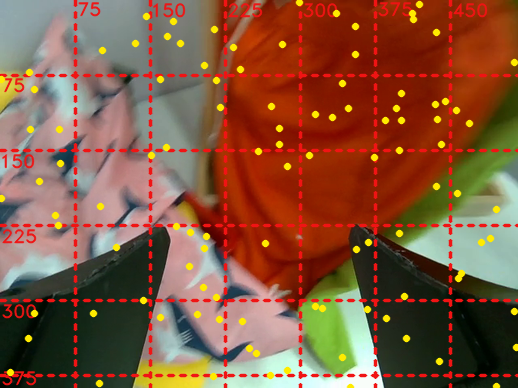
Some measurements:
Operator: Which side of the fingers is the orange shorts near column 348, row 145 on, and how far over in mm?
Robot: Estimate: 90 millimetres right.
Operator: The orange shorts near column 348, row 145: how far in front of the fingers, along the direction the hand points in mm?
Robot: 148 millimetres along the approach axis.
